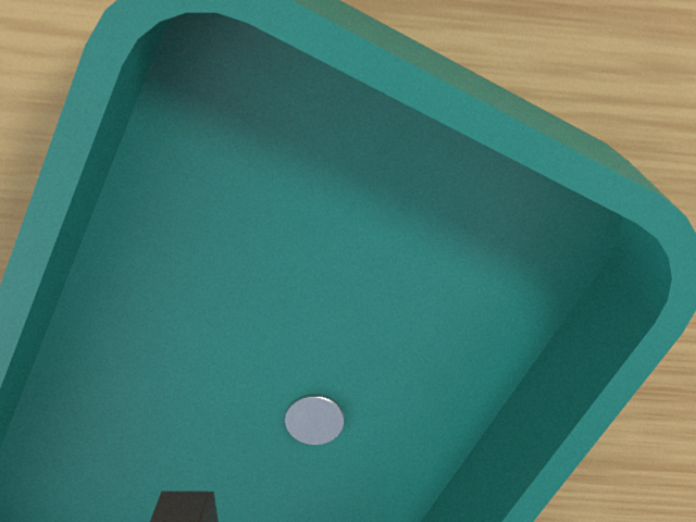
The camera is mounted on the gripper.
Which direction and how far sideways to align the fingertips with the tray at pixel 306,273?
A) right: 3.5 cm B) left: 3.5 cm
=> B)
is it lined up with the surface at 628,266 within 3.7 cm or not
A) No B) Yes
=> A)
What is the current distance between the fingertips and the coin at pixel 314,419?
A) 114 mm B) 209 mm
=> A)
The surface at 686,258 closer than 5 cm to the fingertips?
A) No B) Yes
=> A)
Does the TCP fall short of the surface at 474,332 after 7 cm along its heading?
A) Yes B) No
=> A)
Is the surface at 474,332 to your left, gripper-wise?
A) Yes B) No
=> B)
